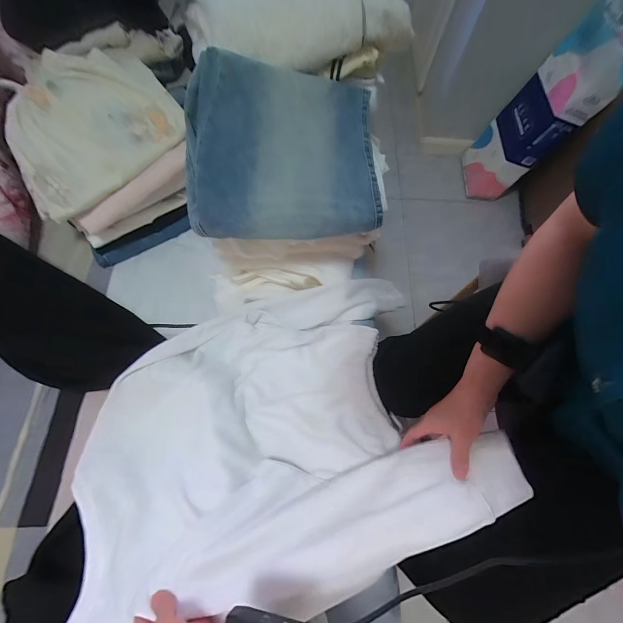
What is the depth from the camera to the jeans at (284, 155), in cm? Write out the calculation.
Edges: (186, 143), (371, 143)
True size across the view ≈ 27.0 cm
Apparent size = 371 - 186 = 185 px
Focal length ≈ 310 px
Distance from the camera = focal length × true size / apparent size = 310 × 27.0 / 185 = 45.2 cm
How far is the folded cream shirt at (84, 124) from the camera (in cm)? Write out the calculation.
Edges: (21, 174), (151, 71)
True size across the view ≈ 29.2 cm
Apparent size = √((151 - 21)² + (174 - 71)²) = 166 px
Distance from the camera = focal length × true size / apparent size = 310 × 29.2 / 166 = 54.5 cm
